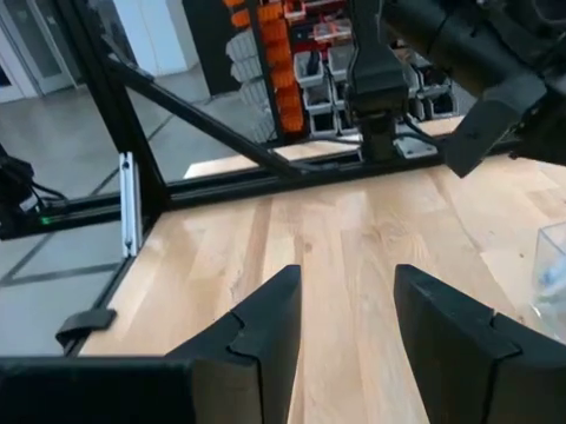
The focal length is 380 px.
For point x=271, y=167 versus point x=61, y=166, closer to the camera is point x=271, y=167.
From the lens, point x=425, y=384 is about 8 centimetres away.
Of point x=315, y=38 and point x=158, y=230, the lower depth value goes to point x=158, y=230.
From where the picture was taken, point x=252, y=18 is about 225 centimetres away.
